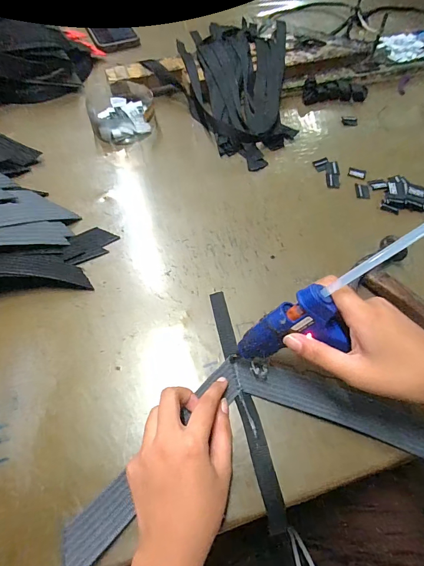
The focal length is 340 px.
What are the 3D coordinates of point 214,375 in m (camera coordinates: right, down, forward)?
(0.002, 0.093, 0.338)

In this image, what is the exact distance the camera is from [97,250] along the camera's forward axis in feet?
1.338

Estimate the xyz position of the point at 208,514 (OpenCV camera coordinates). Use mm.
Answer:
(-3, 175, 254)

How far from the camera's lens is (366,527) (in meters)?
0.399

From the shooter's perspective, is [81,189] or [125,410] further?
[81,189]

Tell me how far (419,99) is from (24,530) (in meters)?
0.796

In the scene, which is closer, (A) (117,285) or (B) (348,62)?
(A) (117,285)

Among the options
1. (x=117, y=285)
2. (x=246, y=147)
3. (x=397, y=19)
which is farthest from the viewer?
(x=397, y=19)

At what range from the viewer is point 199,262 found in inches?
16.02

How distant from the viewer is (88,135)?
50.3 cm

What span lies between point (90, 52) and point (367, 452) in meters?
0.722

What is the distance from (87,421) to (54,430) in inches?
1.17

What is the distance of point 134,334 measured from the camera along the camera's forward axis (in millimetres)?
355

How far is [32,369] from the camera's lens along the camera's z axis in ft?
1.102

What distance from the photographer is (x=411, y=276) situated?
39.9 centimetres

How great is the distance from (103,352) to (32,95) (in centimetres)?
45.7

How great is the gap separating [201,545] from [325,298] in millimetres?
206

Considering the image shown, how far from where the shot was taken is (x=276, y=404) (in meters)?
0.327

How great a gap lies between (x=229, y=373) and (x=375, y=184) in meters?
0.344

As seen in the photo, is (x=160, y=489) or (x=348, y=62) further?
(x=348, y=62)

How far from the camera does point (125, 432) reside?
313mm

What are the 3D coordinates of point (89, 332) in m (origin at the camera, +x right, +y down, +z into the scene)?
(-0.129, 0.052, 0.355)

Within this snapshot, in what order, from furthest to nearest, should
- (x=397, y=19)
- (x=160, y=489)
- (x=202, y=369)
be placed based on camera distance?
(x=397, y=19)
(x=202, y=369)
(x=160, y=489)
